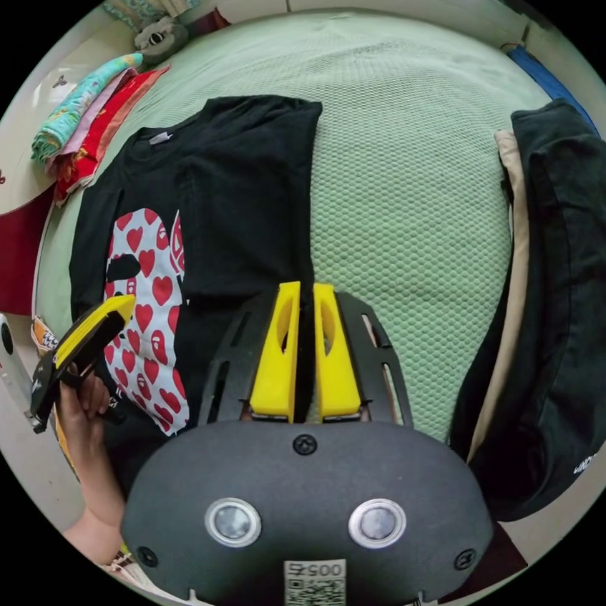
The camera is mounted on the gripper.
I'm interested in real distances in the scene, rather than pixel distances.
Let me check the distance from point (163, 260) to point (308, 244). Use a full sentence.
Measured point to point, point (163, 260) and point (308, 244) are 0.188 m apart.
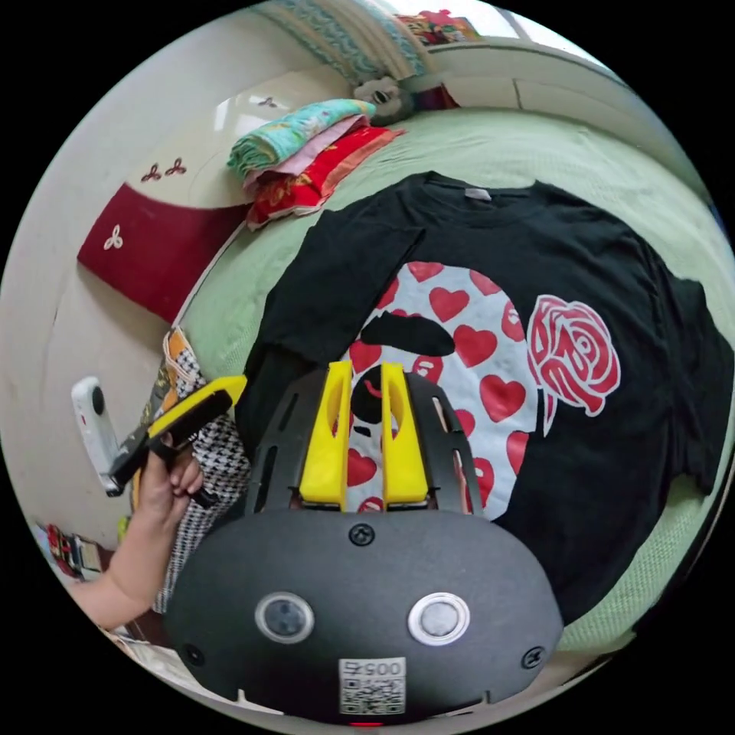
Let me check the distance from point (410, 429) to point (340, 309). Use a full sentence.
Measured point to point, point (410, 429) and point (340, 309) are 0.204 m apart.
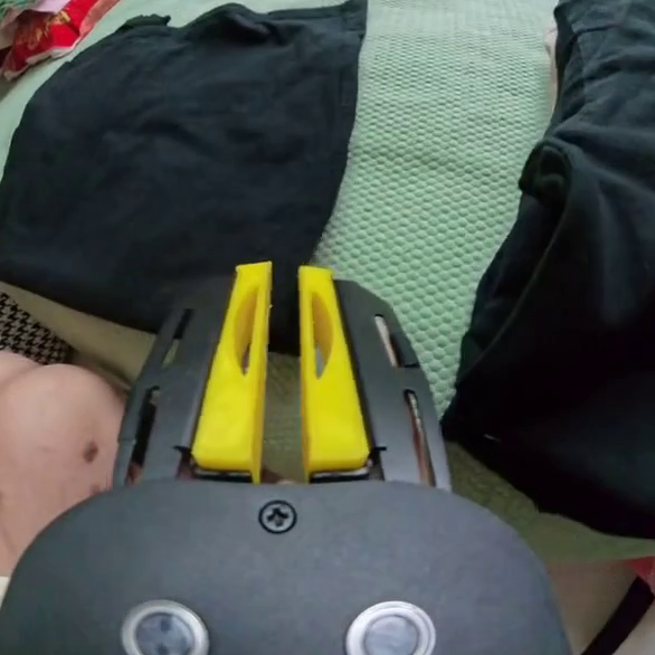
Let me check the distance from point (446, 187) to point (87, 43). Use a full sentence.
Measured point to point, point (446, 187) and point (87, 43) are 0.847 m apart.
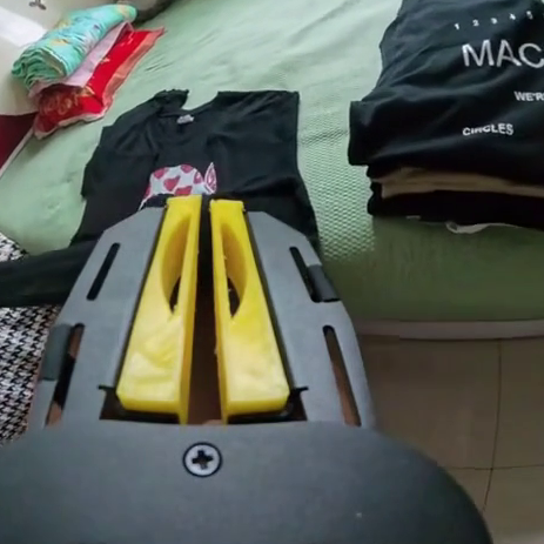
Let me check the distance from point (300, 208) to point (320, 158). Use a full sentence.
Measured point to point, point (300, 208) and point (320, 158) are 0.106 m apart.
